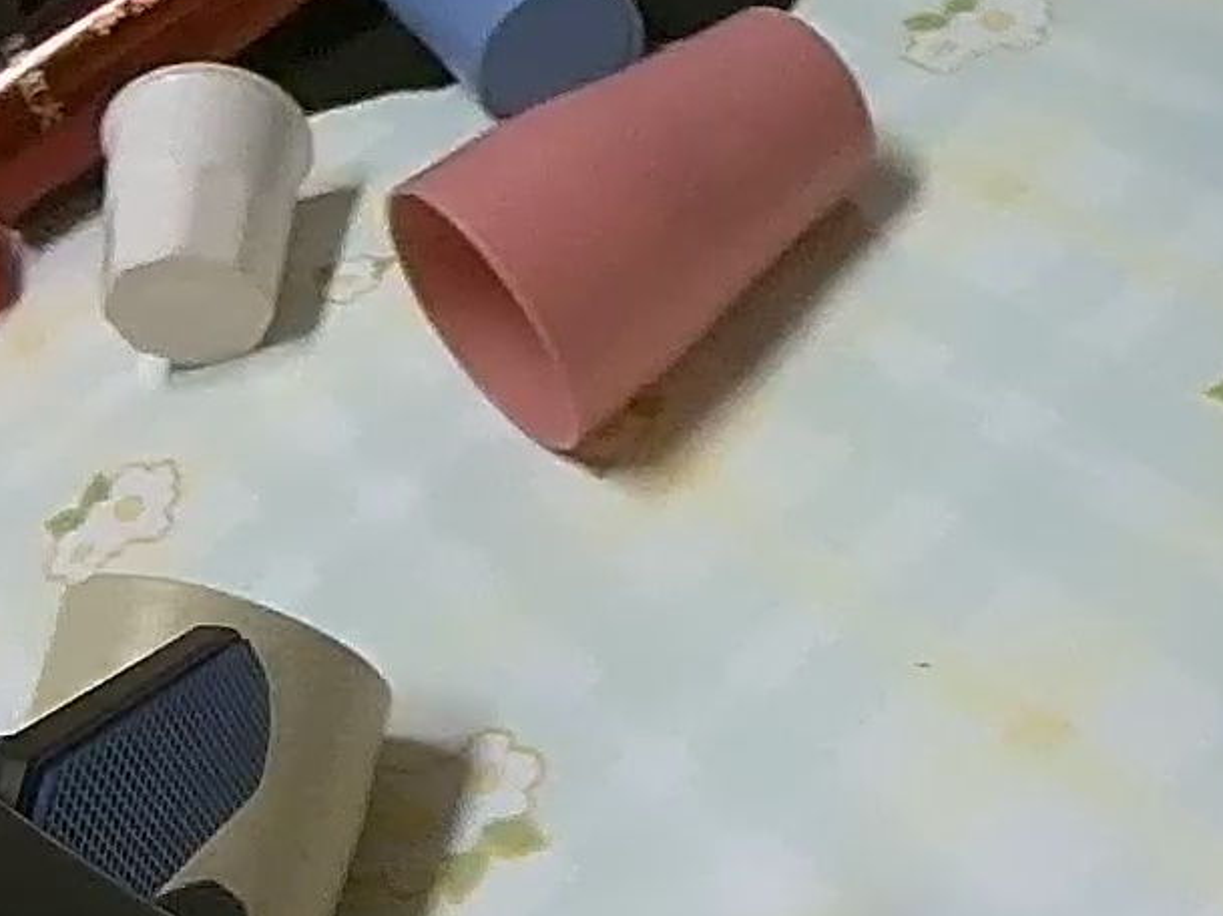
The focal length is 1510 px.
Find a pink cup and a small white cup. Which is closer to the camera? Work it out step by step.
Pink cup: at (587, 234), depth: about 30.6 cm
Small white cup: at (207, 153), depth: about 38.4 cm
Depths: 30.6 < 38.4
Answer: pink cup
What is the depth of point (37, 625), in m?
0.342
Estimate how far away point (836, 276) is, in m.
0.359
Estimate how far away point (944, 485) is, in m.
0.306
